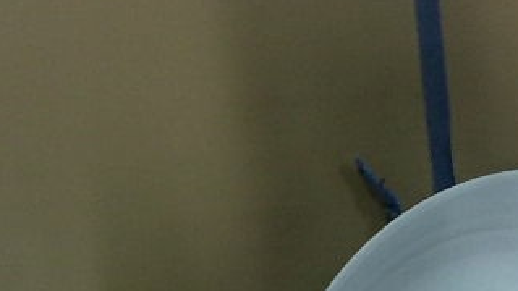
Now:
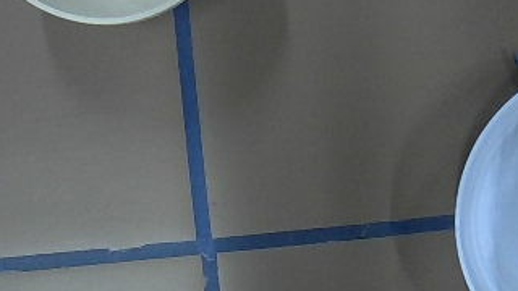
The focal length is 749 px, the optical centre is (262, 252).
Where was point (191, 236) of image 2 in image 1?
out of view
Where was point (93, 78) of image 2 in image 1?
out of view
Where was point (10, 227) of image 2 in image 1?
out of view
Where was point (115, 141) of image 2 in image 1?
out of view
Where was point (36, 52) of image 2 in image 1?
out of view
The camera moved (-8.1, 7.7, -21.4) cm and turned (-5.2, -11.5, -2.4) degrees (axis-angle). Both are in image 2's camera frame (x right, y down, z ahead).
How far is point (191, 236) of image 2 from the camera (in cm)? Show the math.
Match in image 1: out of view, so can't triangulate
Estimated depth ≈ 48.8 cm
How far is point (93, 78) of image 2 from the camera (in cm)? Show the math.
Match in image 1: out of view, so can't triangulate
Estimated depth ≈ 47.6 cm
